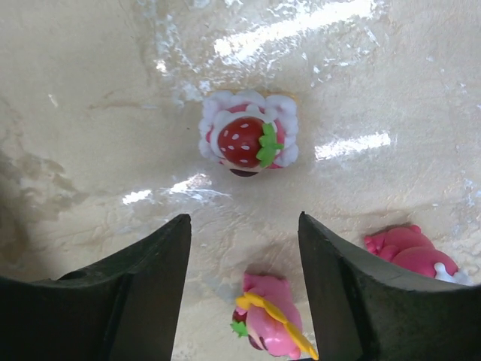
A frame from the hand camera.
Is the pink strawberry-topped toy at x=403, y=246 less than 20 cm away from the gripper tips or not? Yes or no?
=> yes
